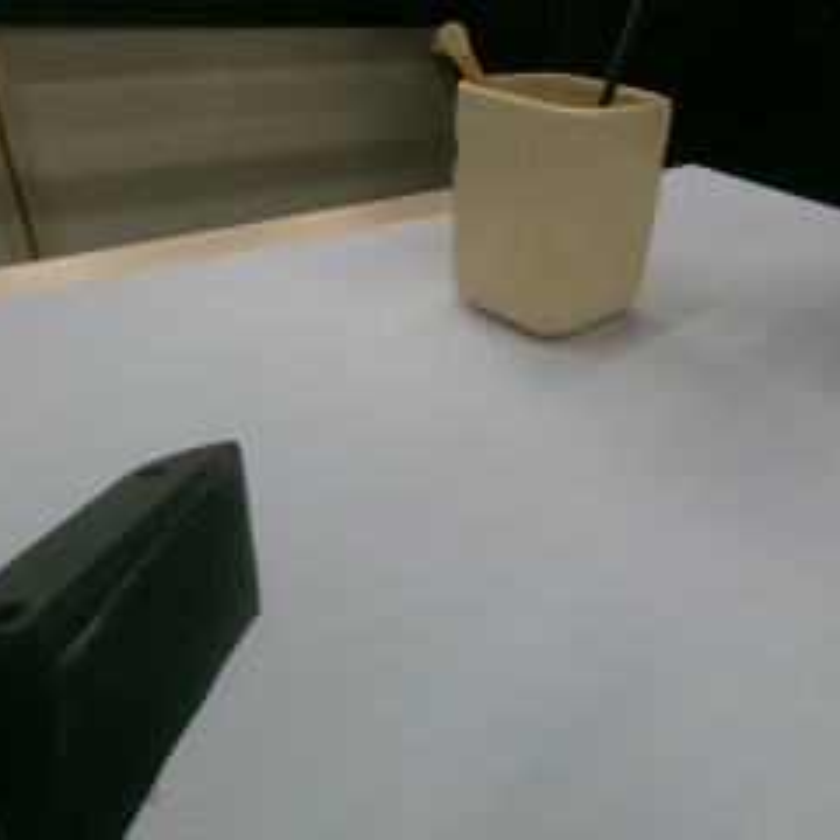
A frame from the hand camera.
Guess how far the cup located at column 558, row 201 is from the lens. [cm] 33
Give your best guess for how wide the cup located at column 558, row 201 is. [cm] 10
